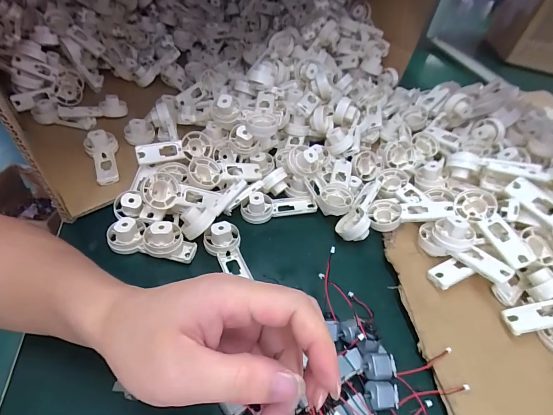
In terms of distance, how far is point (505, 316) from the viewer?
30.3cm

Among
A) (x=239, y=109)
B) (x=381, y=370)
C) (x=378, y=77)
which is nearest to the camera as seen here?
(x=381, y=370)

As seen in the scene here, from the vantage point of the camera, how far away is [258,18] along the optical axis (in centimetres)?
71.3

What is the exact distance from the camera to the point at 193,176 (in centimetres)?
37.2

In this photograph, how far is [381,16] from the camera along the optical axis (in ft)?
2.229

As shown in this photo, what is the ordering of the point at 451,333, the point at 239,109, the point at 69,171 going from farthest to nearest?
the point at 69,171
the point at 239,109
the point at 451,333

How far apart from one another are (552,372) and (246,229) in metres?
0.319

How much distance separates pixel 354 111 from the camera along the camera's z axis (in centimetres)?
47.2

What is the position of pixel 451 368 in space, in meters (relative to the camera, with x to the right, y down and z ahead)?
(0.150, 0.138, 0.274)

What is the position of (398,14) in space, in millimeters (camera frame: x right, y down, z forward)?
(268, -427, 706)

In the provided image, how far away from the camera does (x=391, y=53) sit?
627 mm

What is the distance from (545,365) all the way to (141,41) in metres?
0.768

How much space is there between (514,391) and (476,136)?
0.328 metres

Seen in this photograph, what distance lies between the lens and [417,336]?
297mm

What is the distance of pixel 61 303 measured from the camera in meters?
0.203

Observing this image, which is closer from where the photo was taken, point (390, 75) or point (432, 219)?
point (432, 219)

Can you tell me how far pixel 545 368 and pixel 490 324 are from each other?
5.0cm

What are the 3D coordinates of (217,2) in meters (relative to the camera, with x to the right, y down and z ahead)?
(-0.134, -0.464, 0.725)

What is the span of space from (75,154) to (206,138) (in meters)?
0.232

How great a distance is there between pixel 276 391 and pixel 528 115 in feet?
1.646

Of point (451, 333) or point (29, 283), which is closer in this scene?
point (29, 283)

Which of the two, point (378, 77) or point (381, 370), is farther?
point (378, 77)

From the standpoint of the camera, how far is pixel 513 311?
30.4 cm
